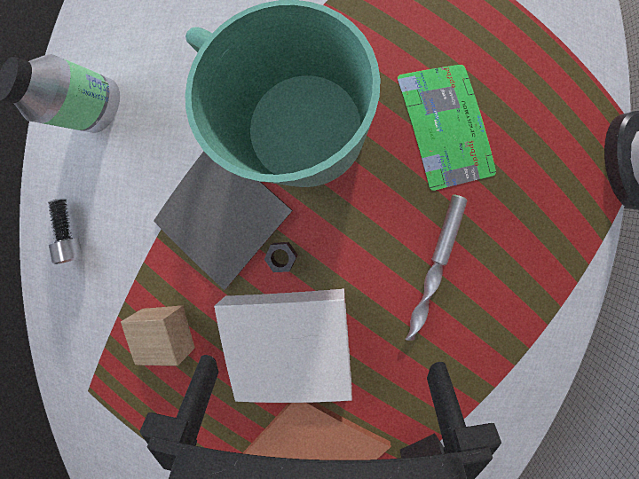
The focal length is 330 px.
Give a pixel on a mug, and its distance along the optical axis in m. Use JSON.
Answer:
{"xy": [282, 92], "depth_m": 0.211}

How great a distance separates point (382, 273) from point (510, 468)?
275 mm

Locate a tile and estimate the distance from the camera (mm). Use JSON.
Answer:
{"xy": [220, 218], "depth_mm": 226}

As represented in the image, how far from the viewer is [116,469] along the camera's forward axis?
11.36 inches

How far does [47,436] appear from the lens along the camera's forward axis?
0.456m

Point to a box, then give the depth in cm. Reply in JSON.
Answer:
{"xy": [287, 346], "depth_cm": 21.4}

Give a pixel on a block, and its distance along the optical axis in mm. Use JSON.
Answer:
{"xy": [158, 336], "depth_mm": 212}

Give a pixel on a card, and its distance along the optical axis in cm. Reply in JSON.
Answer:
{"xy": [447, 126], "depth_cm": 20.8}

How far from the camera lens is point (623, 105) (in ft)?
0.622

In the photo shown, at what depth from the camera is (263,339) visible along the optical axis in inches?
8.44

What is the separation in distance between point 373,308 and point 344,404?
0.089 metres

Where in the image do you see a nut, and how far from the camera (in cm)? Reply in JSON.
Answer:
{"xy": [274, 263], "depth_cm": 22.4}

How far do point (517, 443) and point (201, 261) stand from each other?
1.134ft

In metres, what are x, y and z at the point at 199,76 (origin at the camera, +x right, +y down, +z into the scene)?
(-0.054, -0.073, 0.127)

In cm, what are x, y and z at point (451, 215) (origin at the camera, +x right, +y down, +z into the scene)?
(8.9, -1.6, 20.8)

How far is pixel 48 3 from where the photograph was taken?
0.312 metres

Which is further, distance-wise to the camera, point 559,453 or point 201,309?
point 559,453

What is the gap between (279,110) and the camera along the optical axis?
213mm

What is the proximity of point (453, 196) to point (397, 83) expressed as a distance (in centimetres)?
8.8

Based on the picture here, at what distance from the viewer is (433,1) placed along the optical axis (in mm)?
195

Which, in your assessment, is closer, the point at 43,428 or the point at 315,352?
the point at 315,352

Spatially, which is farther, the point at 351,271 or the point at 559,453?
the point at 559,453

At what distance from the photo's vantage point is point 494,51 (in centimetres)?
19.7
